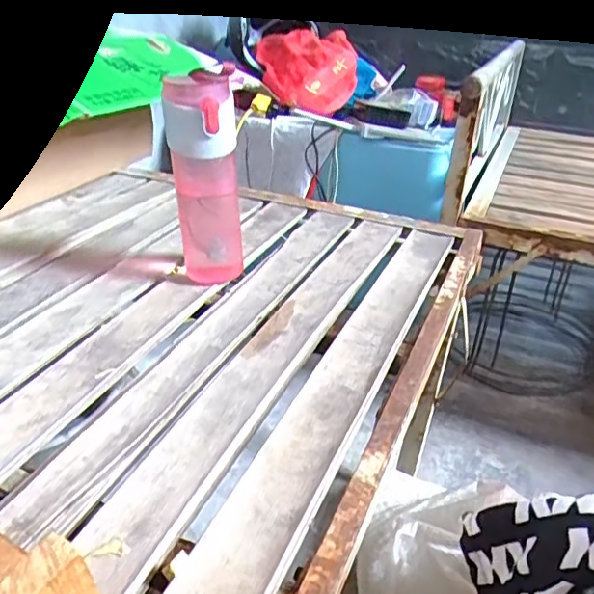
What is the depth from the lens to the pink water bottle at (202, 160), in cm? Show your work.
Edges: (197, 69), (207, 285)
True size across the view ≈ 23.2 cm
Size in the image = √((207 − 197)² + (285 − 69)²) = 216 px
Focal length ≈ 570 px
Depth = focal length × true size / size in the image = 570 × 23.2 / 216 = 61.2 cm
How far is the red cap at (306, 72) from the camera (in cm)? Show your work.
Edges: (255, 58), (357, 58)
True size across the view ≈ 23.2 cm
Size in the image = 357 − 255 = 102 px
Depth = focal length × true size / size in the image = 570 × 23.2 / 102 = 129.6 cm
